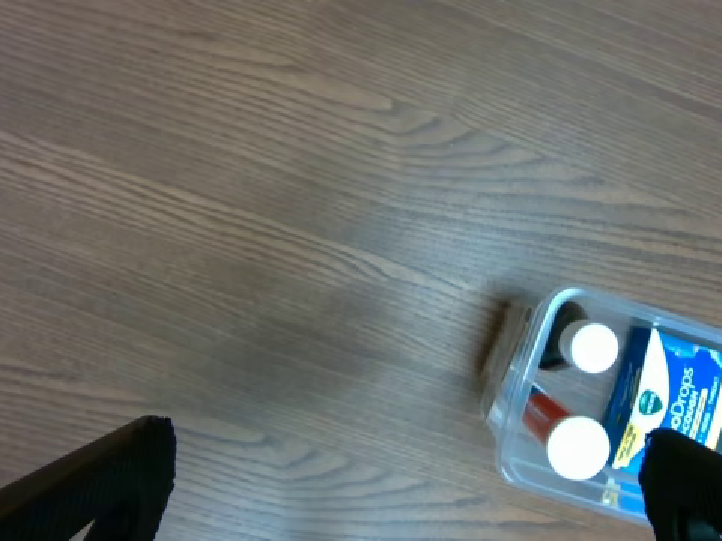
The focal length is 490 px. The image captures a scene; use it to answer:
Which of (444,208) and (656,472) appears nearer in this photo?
(656,472)

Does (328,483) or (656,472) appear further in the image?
(328,483)

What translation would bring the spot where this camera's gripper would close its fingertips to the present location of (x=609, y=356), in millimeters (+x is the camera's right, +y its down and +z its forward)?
(139, 17, 181)

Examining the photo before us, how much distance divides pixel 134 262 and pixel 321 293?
0.143 m

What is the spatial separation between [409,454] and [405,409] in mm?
37

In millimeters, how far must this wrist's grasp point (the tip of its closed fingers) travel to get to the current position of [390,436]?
312

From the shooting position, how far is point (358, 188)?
38.8 centimetres

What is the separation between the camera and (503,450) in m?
0.302

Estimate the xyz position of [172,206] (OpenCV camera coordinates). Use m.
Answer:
(-0.143, -0.049, 0.388)

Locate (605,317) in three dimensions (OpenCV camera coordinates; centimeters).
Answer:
(20.4, 4.0, 39.0)

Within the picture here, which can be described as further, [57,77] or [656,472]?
[57,77]

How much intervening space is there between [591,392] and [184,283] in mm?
340

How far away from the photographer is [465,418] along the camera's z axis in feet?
1.280

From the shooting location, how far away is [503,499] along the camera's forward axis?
391mm

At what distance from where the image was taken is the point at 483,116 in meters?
0.388

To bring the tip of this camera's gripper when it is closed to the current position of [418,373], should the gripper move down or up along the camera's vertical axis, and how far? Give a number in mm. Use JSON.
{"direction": "down", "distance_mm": 49}

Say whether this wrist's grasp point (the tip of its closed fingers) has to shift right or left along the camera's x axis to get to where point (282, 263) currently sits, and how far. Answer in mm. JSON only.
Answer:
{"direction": "left", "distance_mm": 69}

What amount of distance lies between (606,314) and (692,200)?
0.124 m

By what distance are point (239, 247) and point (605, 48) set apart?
340mm

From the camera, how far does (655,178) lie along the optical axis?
1.276 feet

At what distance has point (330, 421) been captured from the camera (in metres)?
0.390

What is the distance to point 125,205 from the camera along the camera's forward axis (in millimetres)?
388

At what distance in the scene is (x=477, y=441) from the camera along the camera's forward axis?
39.0 cm

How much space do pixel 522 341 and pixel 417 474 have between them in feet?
0.503

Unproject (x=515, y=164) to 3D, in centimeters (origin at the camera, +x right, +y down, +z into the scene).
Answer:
(12.6, -8.6, 38.8)
